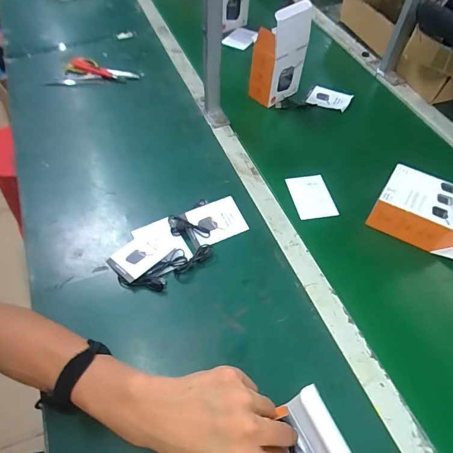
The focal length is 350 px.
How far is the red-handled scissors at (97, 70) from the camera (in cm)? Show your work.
Edge pixels: (66, 64), (138, 79)
Physical size across the line of sight ≈ 17.7 cm
Size in pixels = √((138 - 66)² + (79 - 64)²) = 74 px
Depth = focal length × physical size / size in pixels = 350 × 17.7 / 74 = 83.7 cm
